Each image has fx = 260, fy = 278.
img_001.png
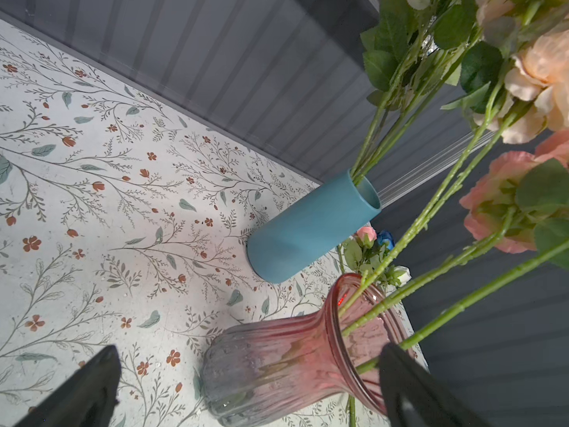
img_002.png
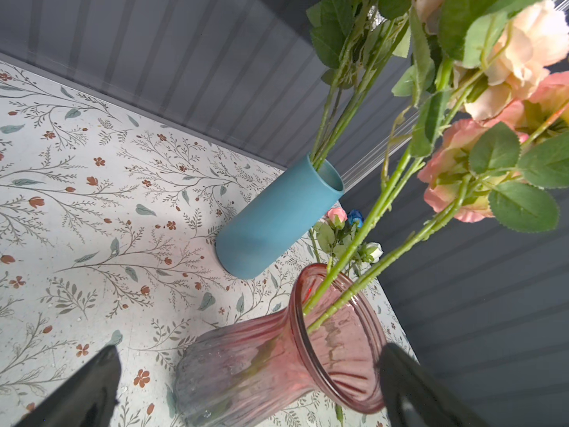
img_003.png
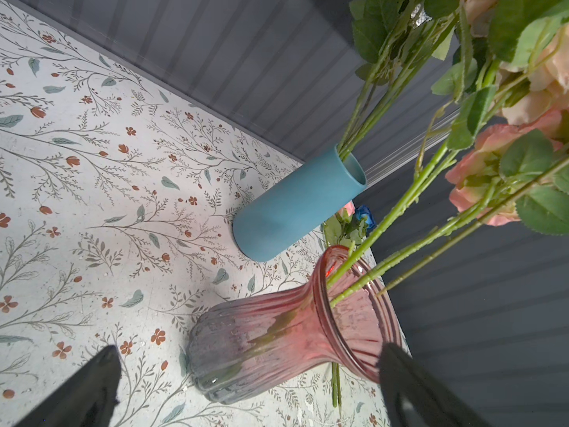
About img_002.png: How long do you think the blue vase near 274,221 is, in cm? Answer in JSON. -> {"result_cm": 22.3}
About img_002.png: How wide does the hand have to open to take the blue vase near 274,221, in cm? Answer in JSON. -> {"result_cm": 8.2}
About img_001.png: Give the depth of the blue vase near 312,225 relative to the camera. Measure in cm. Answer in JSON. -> {"result_cm": 37.4}
